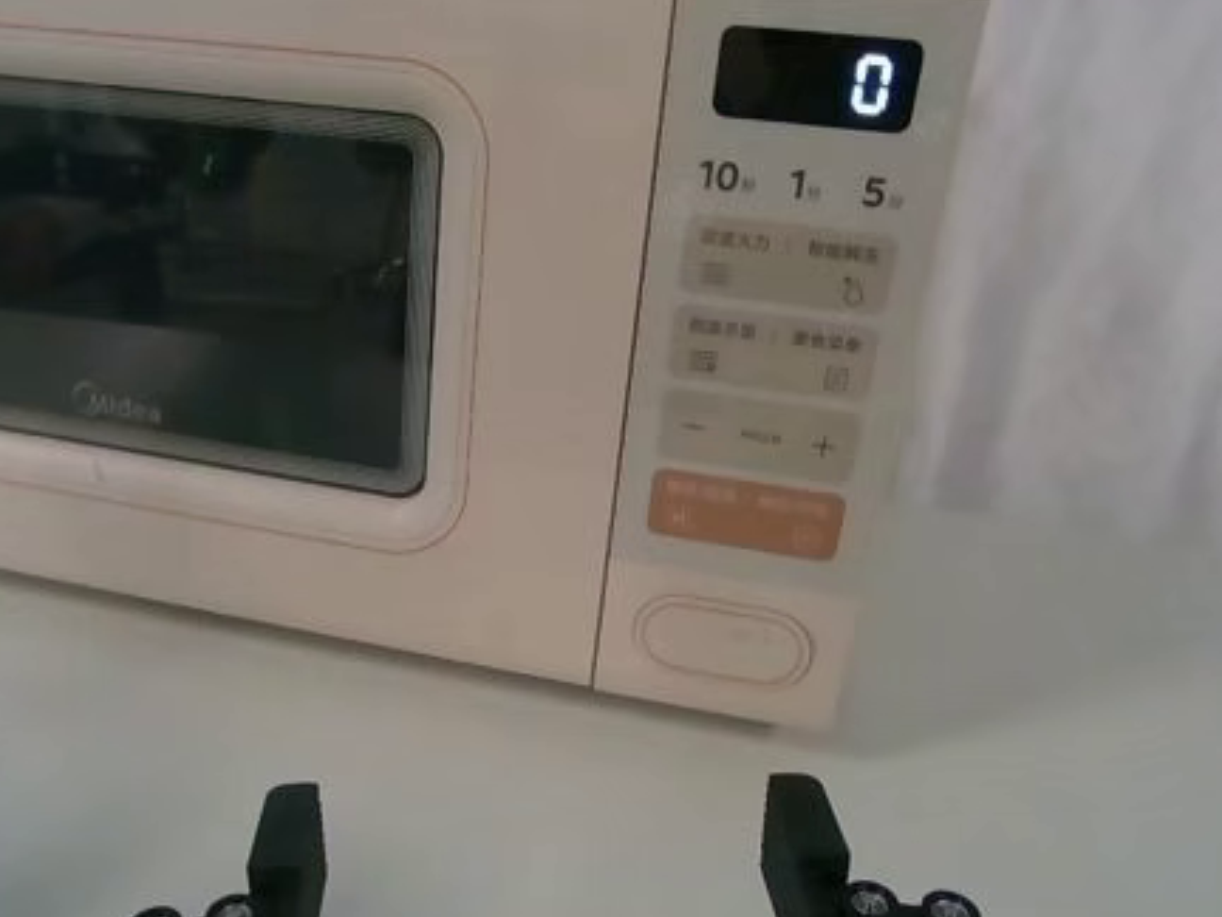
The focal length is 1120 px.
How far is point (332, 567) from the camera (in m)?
0.391
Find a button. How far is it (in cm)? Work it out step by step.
Position in the image: (691, 635)
Edge pixels: (639, 628), (809, 653)
Apparent size = √((809 - 639)² + (653 - 628)²) = 172 px
True size ≈ 5.5 cm
Distance = focal length · true size / apparent size = 1120 · 5.5 / 172 = 35.8 cm
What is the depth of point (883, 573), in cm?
51.0
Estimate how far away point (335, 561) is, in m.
0.390
